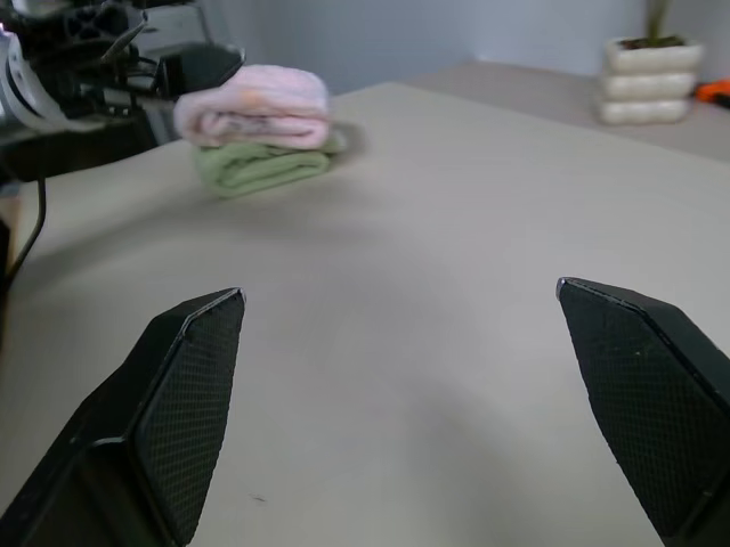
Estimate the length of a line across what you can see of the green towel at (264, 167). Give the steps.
True span ~ 13.9 cm
Opposite edges: (200, 174), (331, 160)
Span in pixels = sqrt((331 - 200)**2 + (174 - 160)**2) = 132 px
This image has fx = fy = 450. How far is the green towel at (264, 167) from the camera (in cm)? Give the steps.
Distance = focal length * true span / span in pixels = 450 * 13.9 / 132 = 47.4 cm
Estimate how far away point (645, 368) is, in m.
0.07
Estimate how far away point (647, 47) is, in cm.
48.2
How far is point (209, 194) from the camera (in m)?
0.49
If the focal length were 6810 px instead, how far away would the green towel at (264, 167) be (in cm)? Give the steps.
Distance = focal length * true span / span in pixels = 6810 * 13.9 / 132 = 717.1 cm
